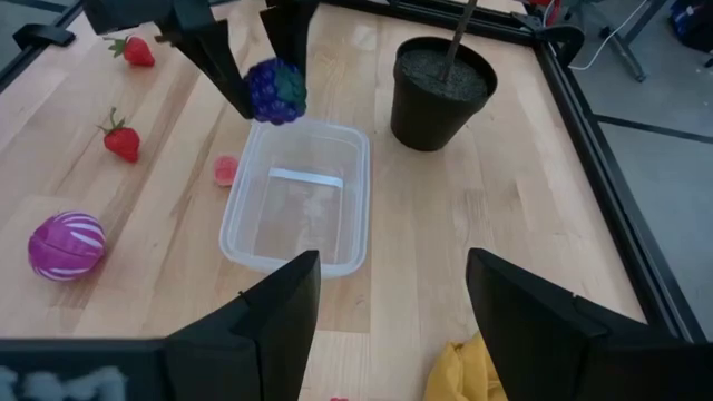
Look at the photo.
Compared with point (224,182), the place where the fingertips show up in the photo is lower.
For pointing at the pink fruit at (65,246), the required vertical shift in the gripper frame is down.
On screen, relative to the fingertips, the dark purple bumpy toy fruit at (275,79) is higher.
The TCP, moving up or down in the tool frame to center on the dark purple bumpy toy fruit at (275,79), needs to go 4.7 cm up.
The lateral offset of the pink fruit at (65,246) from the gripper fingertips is 23.3 cm to the left.
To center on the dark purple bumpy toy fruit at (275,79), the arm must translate left.
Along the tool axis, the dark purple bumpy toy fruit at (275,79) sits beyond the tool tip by 18.1 cm.
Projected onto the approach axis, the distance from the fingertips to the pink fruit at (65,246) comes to 14.5 cm.
